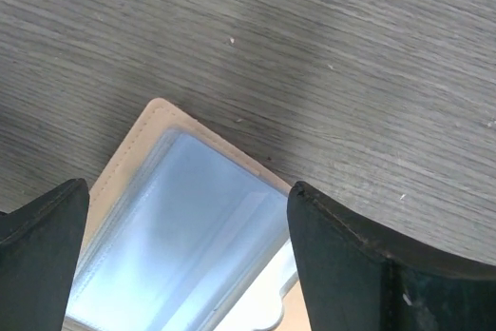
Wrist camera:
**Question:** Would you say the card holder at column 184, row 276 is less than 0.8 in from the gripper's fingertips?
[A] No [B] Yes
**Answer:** A

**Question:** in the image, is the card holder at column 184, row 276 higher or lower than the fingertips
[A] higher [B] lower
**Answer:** B

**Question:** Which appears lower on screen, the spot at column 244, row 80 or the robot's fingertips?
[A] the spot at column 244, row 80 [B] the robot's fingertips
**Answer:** B

